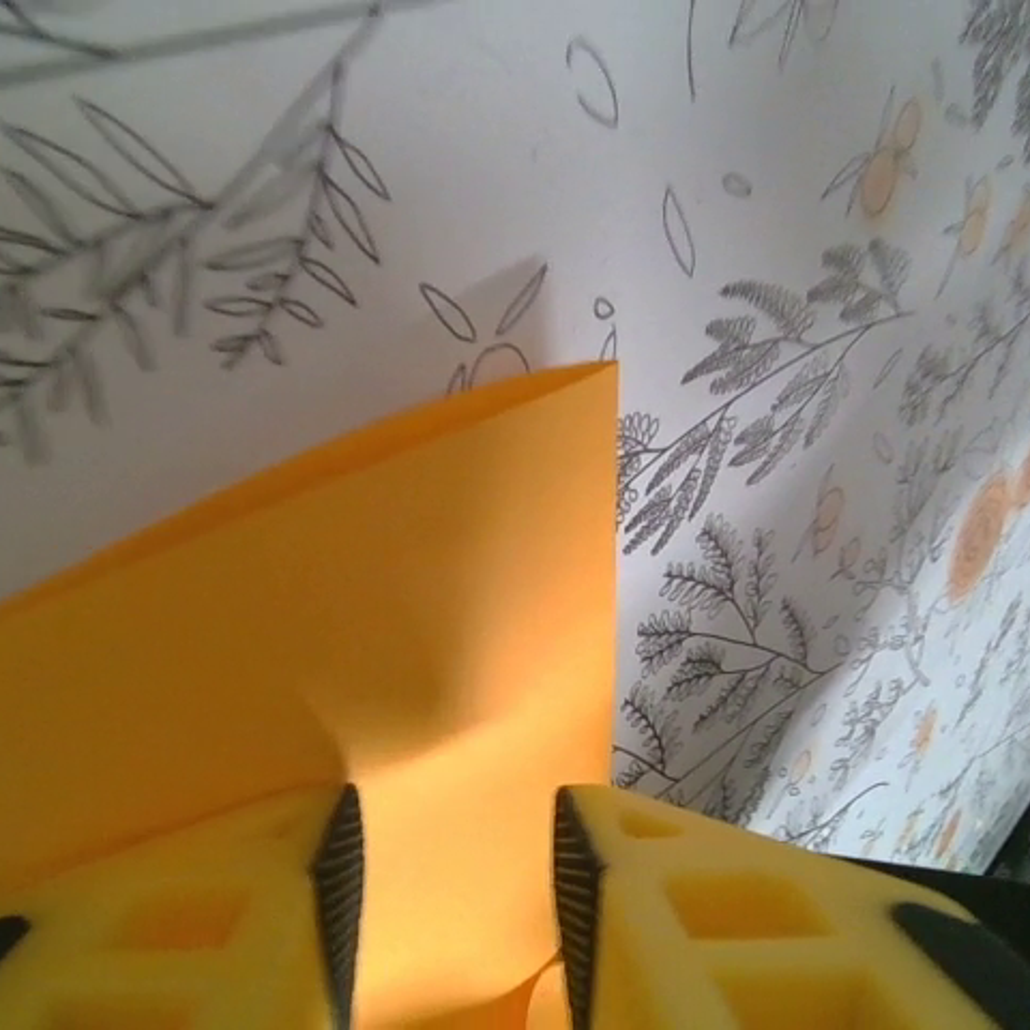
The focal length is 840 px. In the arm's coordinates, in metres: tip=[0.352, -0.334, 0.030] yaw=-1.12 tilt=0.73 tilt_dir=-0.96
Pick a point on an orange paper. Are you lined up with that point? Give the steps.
Orange paper: at (380, 616)
Going straight down, the gripper lands at: (403, 780)
Offset right in the image ≈ -0.003 m
Offset up in the image ≈ 0.022 m
Image right, in the arm's axes = (cos(yaw), sin(yaw)) = (cos(-1.12), sin(-1.12)) = (0.436, -0.900)
Image up, in the arm's axes = (-sin(yaw), cos(yaw)) = (0.900, 0.436)
Move = offset right × image right + offset up × image up = -0.003 × (0.436, -0.900) + 0.022 × (0.900, 0.436) = (0.018, 0.012) m
Target = tip + move = (0.352, -0.334) + (0.018, 0.012) = (0.370, -0.322) m
Length of the move = √(0.018² + 0.012²) = 0.022 m
Lined up (within 0.02 m)? 0.022 ≥ 0.02, so no
